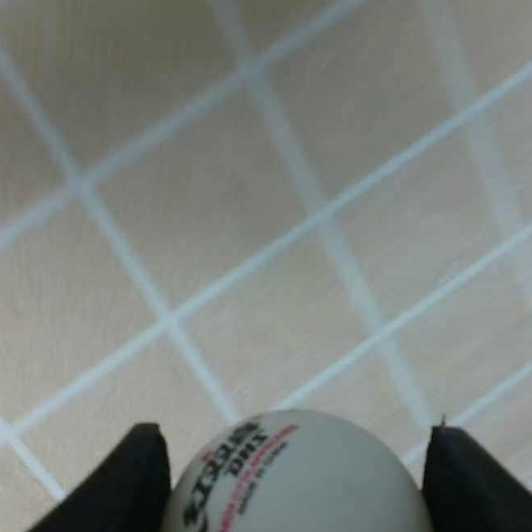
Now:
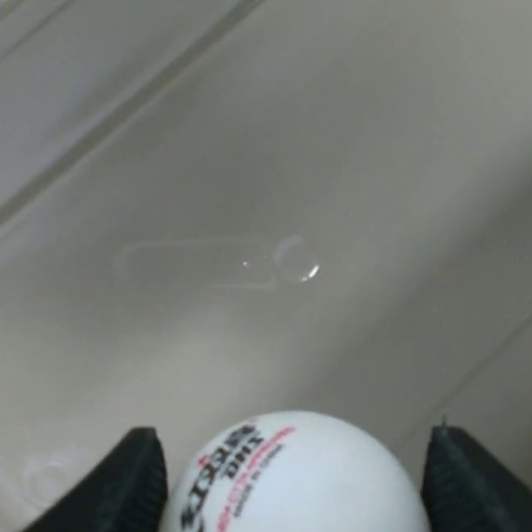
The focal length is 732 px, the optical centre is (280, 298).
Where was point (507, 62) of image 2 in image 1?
out of view
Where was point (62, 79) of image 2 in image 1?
out of view
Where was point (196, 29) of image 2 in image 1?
out of view
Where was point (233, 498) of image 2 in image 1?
moved
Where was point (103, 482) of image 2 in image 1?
on the gripper
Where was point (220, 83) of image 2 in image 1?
out of view
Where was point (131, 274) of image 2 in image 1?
out of view
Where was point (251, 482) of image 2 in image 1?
moved
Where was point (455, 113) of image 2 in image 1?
out of view
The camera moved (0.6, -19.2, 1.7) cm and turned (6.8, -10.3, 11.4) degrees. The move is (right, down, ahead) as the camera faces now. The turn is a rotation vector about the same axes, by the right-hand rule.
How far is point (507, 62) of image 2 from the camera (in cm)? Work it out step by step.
In image 1: out of view, so can't triangulate
Depth ≈ 17.2 cm
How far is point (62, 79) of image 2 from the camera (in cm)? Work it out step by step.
In image 1: out of view, so can't triangulate
Depth ≈ 15.5 cm
